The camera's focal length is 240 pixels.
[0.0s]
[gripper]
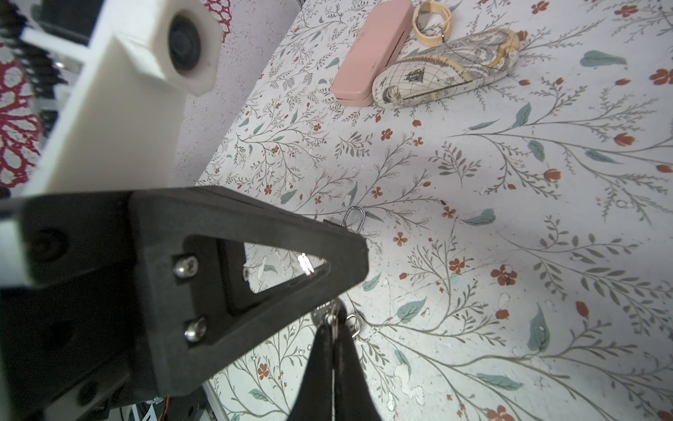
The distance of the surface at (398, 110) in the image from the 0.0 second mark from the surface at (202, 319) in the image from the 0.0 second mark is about 31 centimetres.
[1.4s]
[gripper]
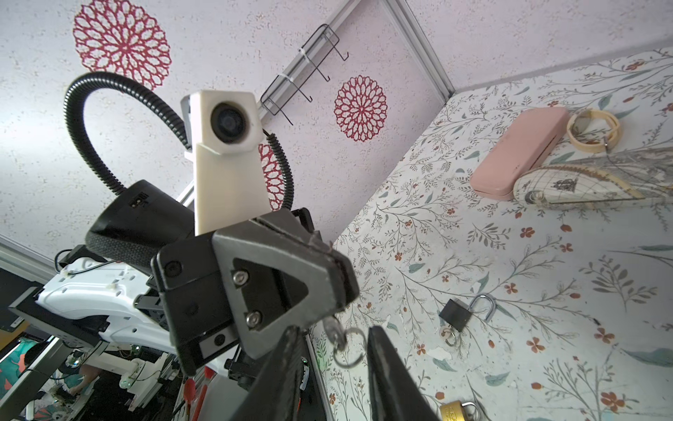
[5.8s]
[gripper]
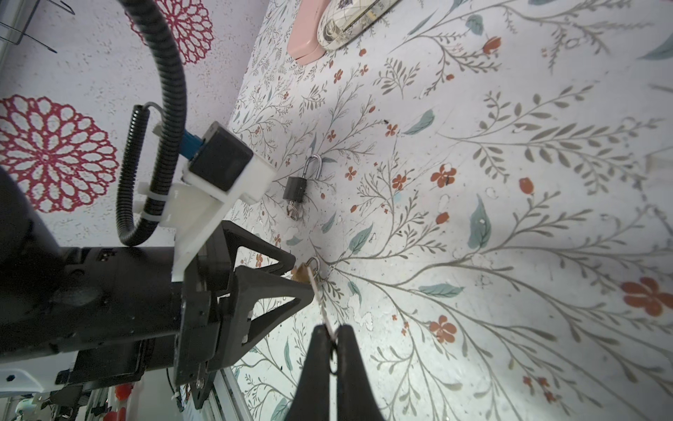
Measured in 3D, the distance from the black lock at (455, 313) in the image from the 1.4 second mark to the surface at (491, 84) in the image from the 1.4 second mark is 58 centimetres.
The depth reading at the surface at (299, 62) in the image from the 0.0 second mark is 50 centimetres.
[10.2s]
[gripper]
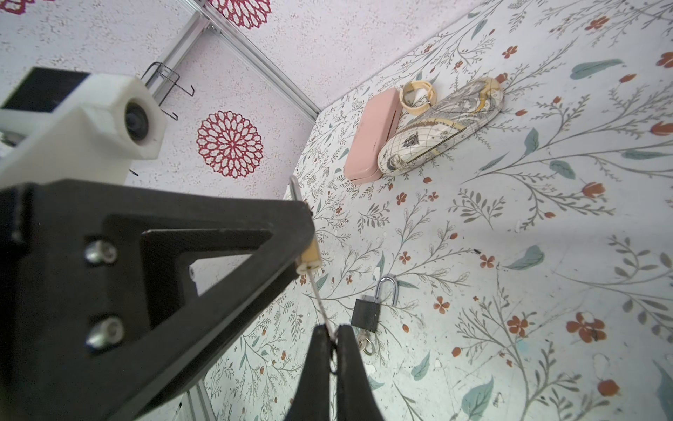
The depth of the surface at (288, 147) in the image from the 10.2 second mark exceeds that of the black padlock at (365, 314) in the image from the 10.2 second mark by 49 centimetres.
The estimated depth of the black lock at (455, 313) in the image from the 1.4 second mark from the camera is 32 centimetres.
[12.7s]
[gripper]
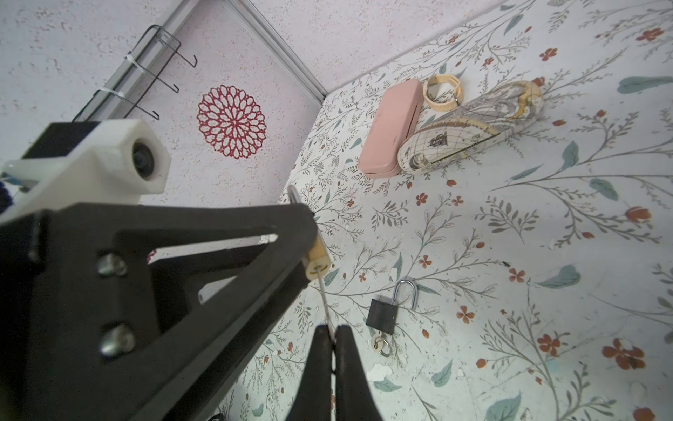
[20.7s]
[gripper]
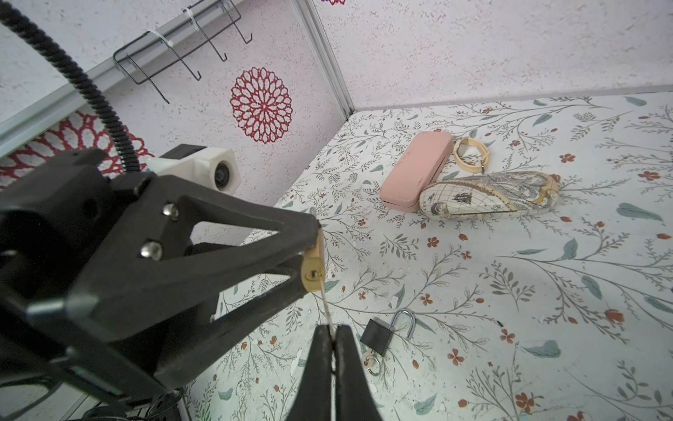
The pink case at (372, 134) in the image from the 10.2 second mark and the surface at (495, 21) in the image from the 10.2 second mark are 22 centimetres apart.
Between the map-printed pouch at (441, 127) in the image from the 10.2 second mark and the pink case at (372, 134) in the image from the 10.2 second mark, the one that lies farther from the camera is the pink case.
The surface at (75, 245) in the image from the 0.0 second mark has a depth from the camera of 6 centimetres.
